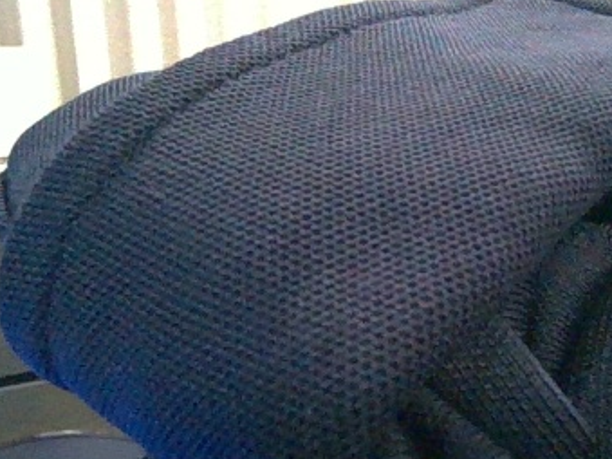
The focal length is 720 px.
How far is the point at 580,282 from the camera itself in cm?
7.9

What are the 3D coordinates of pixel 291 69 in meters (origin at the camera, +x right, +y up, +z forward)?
(-0.001, 0.017, 0.080)

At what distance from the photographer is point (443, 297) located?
63 millimetres

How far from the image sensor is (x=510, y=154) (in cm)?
7.0

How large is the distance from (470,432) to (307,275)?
0.067 feet

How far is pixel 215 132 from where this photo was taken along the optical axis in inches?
2.93

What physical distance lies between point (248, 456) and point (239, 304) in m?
0.013

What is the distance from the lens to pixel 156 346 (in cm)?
6.7

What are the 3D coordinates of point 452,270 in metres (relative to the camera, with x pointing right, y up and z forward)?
(0.013, -0.004, 0.064)

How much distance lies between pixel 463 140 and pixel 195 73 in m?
0.029

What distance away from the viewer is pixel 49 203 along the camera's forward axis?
7.5cm

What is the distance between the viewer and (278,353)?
0.202 ft

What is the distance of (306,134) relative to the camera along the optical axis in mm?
73

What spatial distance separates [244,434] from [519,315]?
0.031 metres

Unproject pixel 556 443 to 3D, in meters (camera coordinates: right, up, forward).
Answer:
(0.024, -0.020, 0.065)

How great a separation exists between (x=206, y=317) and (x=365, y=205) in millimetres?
17

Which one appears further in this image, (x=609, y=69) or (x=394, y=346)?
(x=609, y=69)

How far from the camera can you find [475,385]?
0.215ft

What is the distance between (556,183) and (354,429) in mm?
31
